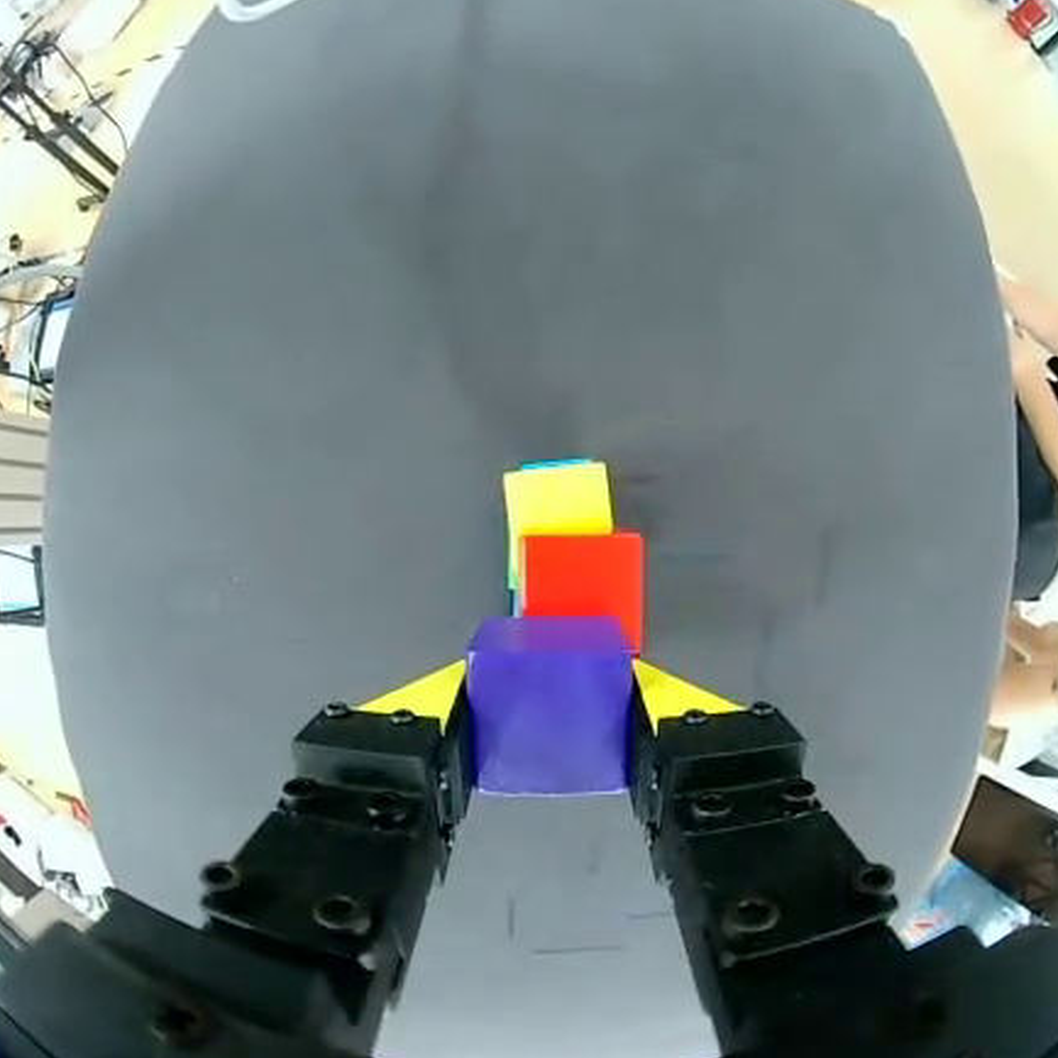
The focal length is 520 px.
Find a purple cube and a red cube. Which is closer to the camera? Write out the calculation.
Purple cube: at (548, 680), depth ≈ 8.6 cm
Red cube: at (577, 572), depth ≈ 12.2 cm
Compare the depths: 8.6 < 12.2
Closer to the camera: purple cube
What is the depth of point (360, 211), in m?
0.24
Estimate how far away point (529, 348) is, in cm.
24.0
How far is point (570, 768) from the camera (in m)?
0.09
